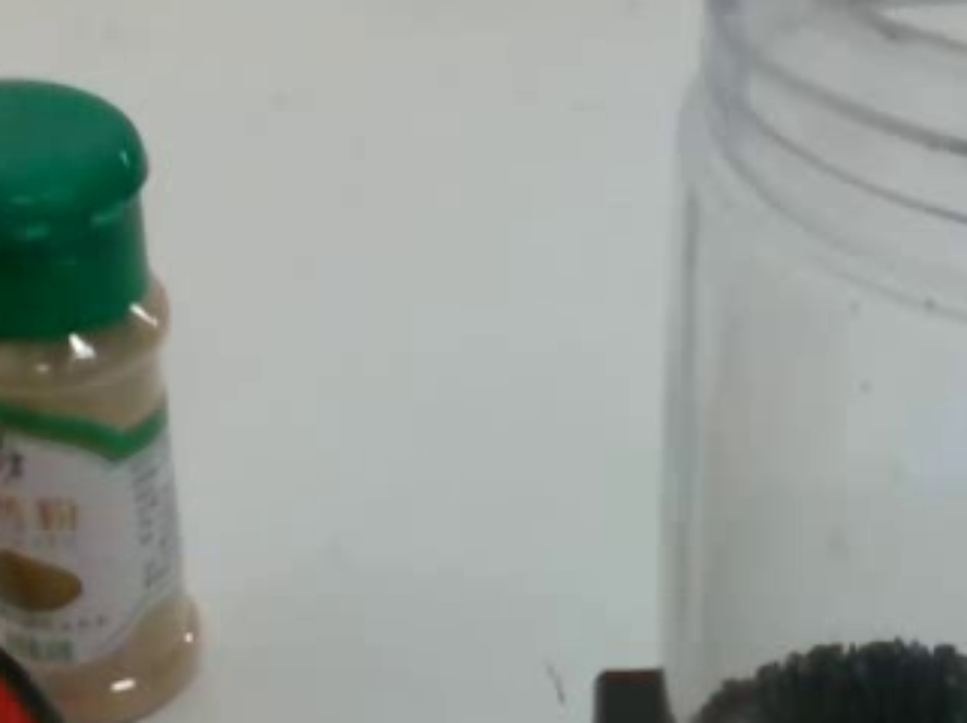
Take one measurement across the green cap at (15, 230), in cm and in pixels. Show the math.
Real size ≈ 4.0 cm
Opposite edges: (15, 82), (15, 338)
Size in pixels = 338 - 82 = 256 px
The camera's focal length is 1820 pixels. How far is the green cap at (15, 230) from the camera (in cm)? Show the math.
Distance = focal length × real size / size in pixels = 1820 × 4.0 / 256 = 28.4 cm
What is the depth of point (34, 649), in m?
0.308
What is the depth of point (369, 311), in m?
0.441
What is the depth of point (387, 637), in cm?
34.8
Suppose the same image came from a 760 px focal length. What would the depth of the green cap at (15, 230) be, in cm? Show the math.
Distance = focal length × real size / size in pixels = 760 × 4.0 / 256 = 11.9 cm
